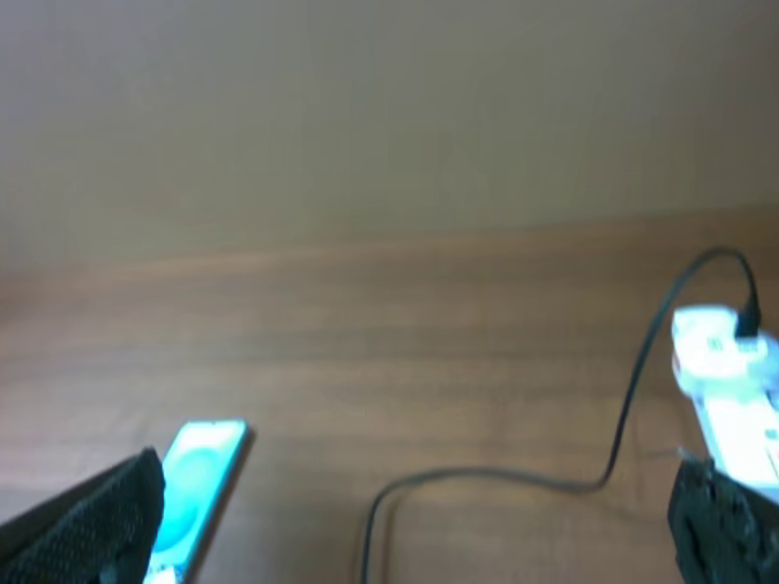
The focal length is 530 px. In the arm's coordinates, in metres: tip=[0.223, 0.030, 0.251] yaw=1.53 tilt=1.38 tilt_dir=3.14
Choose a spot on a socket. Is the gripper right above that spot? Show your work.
Socket: pixel (740, 407)
Going straight down, the gripper lands: below the image
Offset right in the image: about 0.192 m
Offset up in the image: about 0.201 m
Image right, in the arm's axes = (cos(yaw), sin(yaw)) = (cos(1.53), sin(1.53)) = (0.041, 0.999)
Image up, in the arm's axes = (-sin(yaw), cos(yaw)) = (-0.999, 0.041)
Move = offset right * image right + offset up * image up = 0.192 * (0.041, 0.999) + 0.201 * (-0.999, 0.041) = (-0.193, 0.200) m
Goal = tip + move = (0.223, 0.030) + (-0.193, 0.200) = (0.030, 0.230) m
Distance to move = sqrt((-0.193)^2 + 0.200^2) = 0.278 m
Lined up (within 0.02 m)? 0.278 >= 0.02, so no
